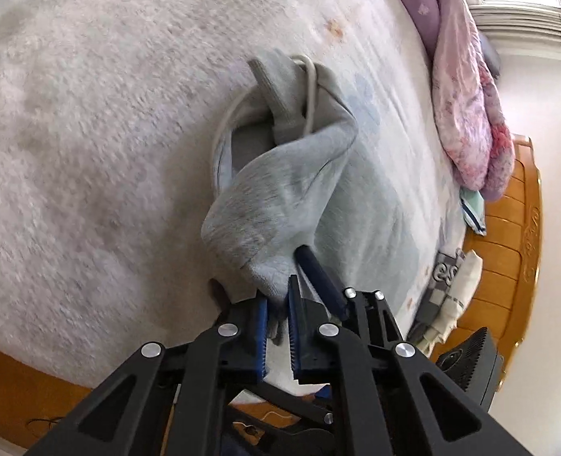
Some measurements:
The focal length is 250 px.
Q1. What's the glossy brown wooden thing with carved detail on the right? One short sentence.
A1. It's the headboard of the bed.

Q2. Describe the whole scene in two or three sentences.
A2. A black gripper is over a bed covered with a fluffy, pale grey-beige blanket, with a piece of grey fabric at its tips. A pink floral item and some other fabric items lie toward the right side. A bit of brown floor shows at the lower left.

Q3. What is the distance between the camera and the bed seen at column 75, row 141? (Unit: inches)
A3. 4.5

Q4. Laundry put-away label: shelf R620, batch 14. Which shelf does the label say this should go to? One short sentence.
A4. It should go to shelf R620.

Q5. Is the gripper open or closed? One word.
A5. Closed

